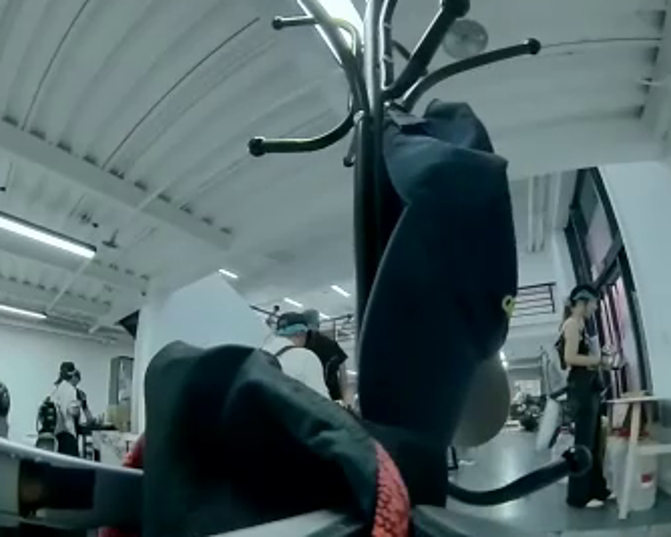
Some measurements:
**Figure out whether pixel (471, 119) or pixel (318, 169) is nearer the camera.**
Pixel (471, 119).

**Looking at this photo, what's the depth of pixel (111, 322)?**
14.1 ft.

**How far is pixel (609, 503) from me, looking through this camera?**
3.4 ft.

